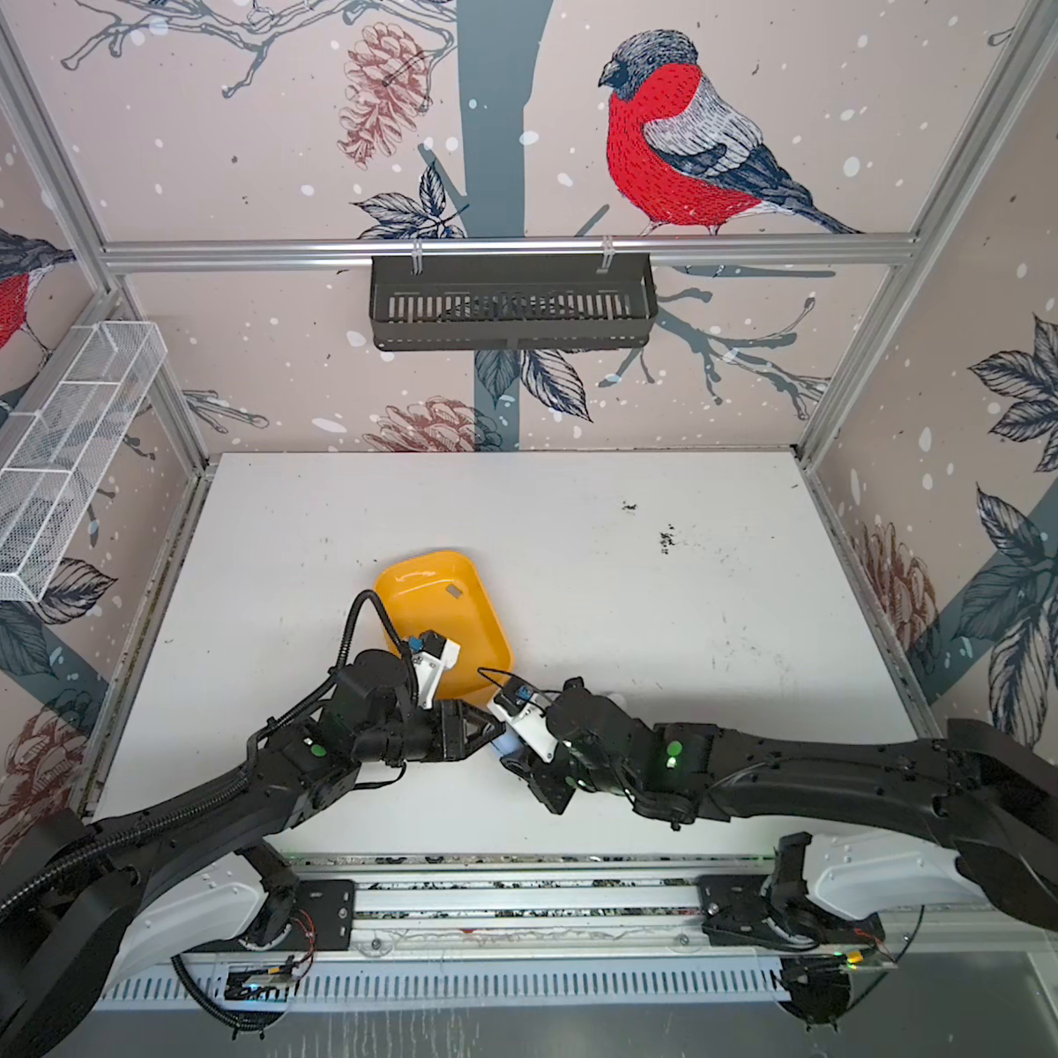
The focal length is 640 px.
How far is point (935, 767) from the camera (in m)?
0.460
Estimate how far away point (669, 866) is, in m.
0.813
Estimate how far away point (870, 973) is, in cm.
70.3
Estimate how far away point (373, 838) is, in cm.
82.3
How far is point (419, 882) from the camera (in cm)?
78.0
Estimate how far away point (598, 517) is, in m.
1.140
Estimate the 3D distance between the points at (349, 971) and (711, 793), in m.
0.469
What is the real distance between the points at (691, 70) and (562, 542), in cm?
68.8
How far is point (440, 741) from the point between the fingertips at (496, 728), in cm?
10.7
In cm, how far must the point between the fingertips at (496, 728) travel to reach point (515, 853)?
17.1
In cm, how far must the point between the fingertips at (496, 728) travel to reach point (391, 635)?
17.5
